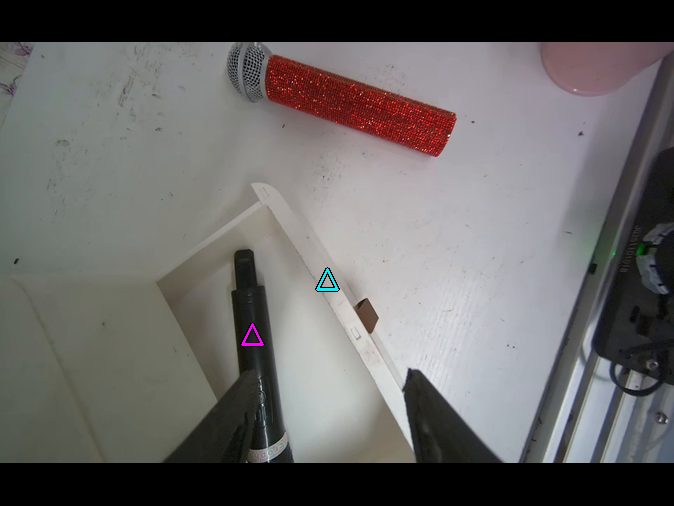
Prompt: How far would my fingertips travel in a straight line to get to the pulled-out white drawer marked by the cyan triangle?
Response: 3.6 in

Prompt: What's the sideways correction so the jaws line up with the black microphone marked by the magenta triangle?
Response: 3.0 in left

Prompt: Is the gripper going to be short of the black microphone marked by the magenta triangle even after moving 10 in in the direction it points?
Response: no

